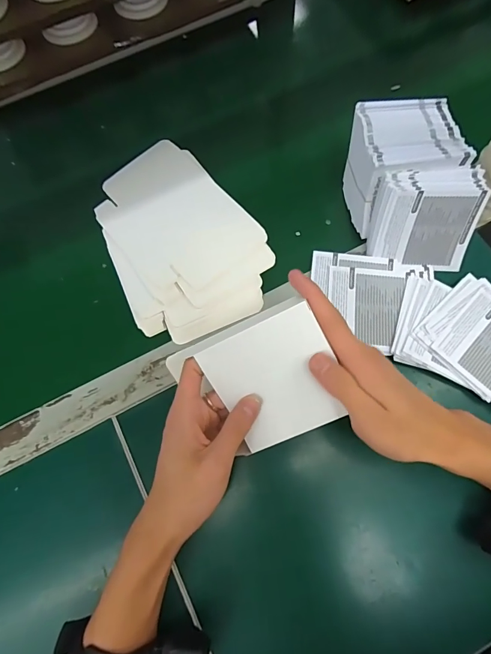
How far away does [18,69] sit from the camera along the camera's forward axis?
49.6 cm

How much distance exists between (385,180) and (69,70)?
17.60 inches

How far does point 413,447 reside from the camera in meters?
0.276

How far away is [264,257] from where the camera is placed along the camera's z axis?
394 millimetres

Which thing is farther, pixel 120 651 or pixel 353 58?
pixel 353 58

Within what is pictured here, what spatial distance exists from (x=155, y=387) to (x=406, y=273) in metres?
0.276

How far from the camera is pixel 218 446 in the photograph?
0.286m

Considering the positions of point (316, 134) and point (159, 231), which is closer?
point (159, 231)

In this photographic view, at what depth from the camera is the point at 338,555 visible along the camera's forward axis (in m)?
0.586

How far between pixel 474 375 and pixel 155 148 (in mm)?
420

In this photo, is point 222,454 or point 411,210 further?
point 411,210

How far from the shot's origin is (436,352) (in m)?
0.355

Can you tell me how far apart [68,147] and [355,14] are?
521mm

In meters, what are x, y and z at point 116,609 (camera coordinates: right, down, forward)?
(-0.089, 0.195, 0.263)

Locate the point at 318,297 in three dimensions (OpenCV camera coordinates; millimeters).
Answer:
(54, -22, 284)

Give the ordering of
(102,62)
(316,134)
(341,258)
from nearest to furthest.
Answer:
(341,258), (102,62), (316,134)

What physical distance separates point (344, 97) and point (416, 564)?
79.9 cm

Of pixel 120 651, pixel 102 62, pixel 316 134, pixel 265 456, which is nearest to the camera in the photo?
pixel 120 651

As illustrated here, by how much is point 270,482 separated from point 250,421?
0.371 m

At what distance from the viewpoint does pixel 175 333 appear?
38.3 centimetres

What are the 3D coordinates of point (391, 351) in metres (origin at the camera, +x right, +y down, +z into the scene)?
(0.138, 0.023, 0.362)

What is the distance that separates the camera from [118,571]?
27.4 centimetres

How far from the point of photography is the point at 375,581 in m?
0.568
